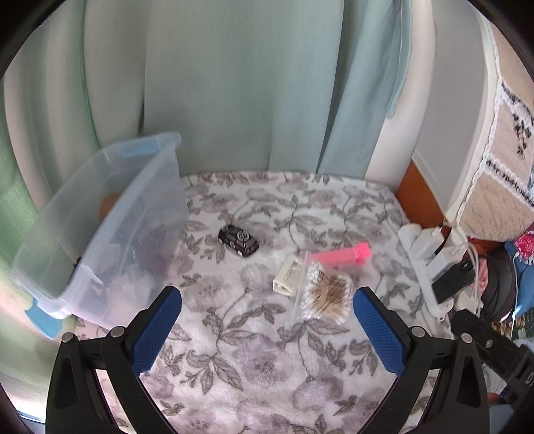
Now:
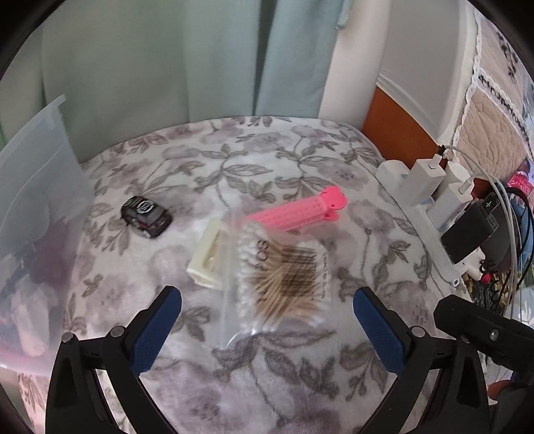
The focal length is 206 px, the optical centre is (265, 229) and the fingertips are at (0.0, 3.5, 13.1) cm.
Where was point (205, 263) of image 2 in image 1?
[284, 279]
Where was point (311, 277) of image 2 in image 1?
[342, 295]
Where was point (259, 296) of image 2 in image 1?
[315, 298]
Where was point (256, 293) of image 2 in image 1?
[313, 297]
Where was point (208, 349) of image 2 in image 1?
[275, 328]
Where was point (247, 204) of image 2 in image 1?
[309, 245]
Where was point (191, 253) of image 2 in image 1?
[273, 272]
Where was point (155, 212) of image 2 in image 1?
[250, 241]
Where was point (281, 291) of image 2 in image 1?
[326, 298]
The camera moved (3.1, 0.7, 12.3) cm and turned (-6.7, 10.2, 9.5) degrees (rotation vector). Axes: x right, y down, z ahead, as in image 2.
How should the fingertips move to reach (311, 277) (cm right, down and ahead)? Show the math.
Same point in image 1: (342, 295)
Lens distortion: too large to triangulate
Estimated depth ≈ 13.4 cm
Right of the camera ≈ 3.1 cm
Down from the camera ≈ 3.3 cm
Offset = (right, down, depth) - fingertips = (3.1, 3.3, 13.4) - (0.0, 3.5, 13.1) = (3.1, -0.2, 0.3) cm
Would the fingertips close on that exact spot? maybe
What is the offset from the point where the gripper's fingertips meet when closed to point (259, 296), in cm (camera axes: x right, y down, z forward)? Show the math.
Same point in image 1: (315, 298)
Lens distortion: too large to triangulate
Estimated depth ≈ 11.9 cm
Right of the camera = (x - centre x) × depth / focal length = (259 - 265) × 11.9 / 206 = -0.3 cm
Down from the camera = (y - centre y) × depth / focal length = (296 - 229) × 11.9 / 206 = 3.9 cm
Offset = (right, down, depth) - fingertips = (-0.3, 3.9, 11.9) - (0.0, 3.5, 13.1) = (-0.3, 0.4, -1.2) cm
Would the fingertips close on that exact spot? yes
